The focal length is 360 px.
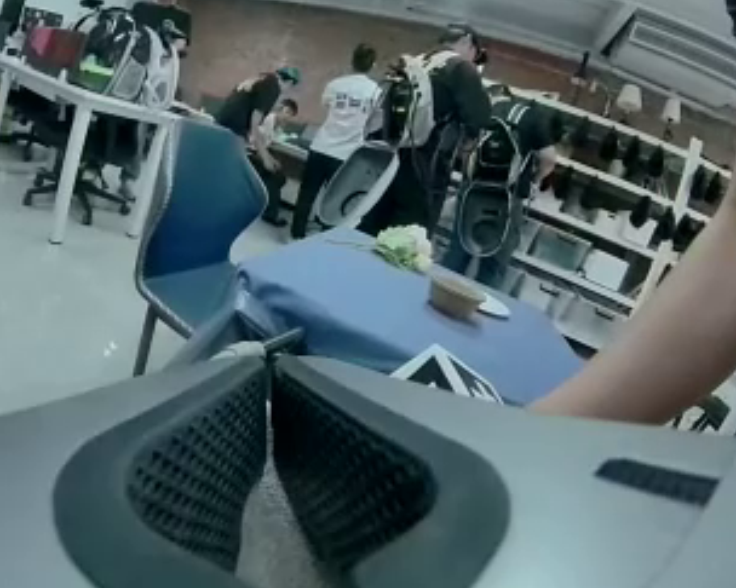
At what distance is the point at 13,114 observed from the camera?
6.445ft

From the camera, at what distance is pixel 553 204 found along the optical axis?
310.0 cm

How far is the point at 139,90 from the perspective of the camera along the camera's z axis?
1293 millimetres

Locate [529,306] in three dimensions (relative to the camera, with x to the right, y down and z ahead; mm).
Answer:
(452, 47, 1071)

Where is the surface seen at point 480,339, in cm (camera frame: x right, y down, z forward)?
(19.7, 8.4, 68.1)

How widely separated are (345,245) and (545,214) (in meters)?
2.88

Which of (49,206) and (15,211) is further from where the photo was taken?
(49,206)

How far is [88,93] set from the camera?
109.4cm

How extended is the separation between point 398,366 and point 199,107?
16.422ft

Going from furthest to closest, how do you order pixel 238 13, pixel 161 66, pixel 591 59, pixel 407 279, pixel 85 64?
pixel 238 13, pixel 591 59, pixel 161 66, pixel 85 64, pixel 407 279

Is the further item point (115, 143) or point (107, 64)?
point (115, 143)

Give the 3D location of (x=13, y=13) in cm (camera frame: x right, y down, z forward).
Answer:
(-243.4, -183.4, 124.8)

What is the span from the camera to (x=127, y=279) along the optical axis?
1.47m

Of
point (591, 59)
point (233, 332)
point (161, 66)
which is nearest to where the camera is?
point (233, 332)

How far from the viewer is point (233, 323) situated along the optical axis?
0.50m

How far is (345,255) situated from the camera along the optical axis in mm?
828

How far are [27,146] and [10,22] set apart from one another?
3.381 feet

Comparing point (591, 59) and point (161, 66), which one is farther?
point (591, 59)

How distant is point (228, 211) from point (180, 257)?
203mm

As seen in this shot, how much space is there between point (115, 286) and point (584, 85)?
3929 mm

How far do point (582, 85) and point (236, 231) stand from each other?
3.40 m

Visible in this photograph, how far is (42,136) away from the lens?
1.38 m

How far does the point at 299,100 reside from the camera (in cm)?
390.6
